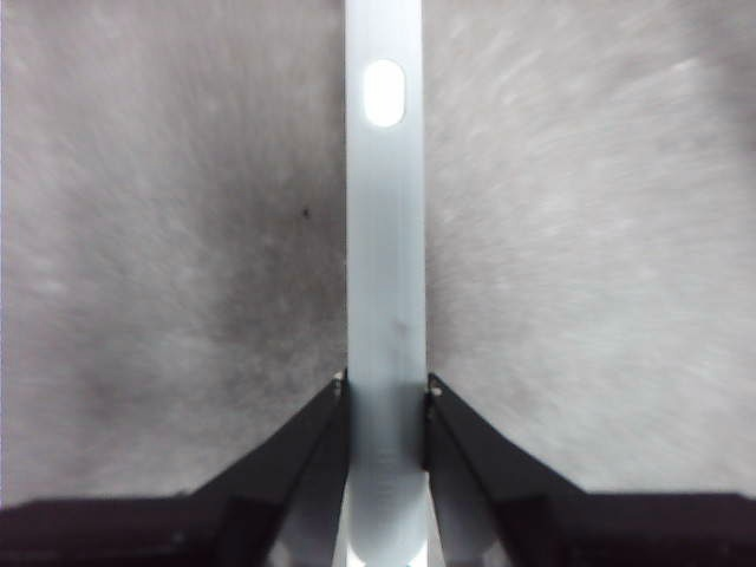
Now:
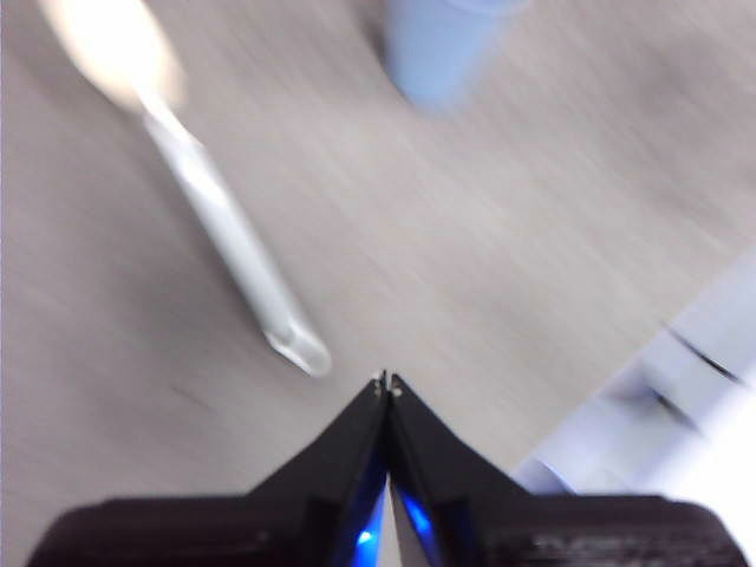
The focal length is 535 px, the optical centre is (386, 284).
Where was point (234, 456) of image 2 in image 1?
out of view
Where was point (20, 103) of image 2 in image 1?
out of view
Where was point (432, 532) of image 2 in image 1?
on the gripper
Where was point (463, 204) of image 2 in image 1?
[671, 329]
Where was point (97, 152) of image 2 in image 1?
[198, 89]
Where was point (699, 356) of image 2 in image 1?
out of view
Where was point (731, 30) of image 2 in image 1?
out of view
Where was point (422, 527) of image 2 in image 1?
on the gripper
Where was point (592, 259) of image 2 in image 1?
out of view
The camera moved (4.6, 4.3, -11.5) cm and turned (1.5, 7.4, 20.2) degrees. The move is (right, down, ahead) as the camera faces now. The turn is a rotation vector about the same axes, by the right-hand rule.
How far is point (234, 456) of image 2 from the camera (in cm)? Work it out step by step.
Same point in image 1: out of view, so can't triangulate
Depth ≈ 29.6 cm
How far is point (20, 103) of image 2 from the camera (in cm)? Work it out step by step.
Same point in image 1: out of view, so can't triangulate
Depth ≈ 35.5 cm
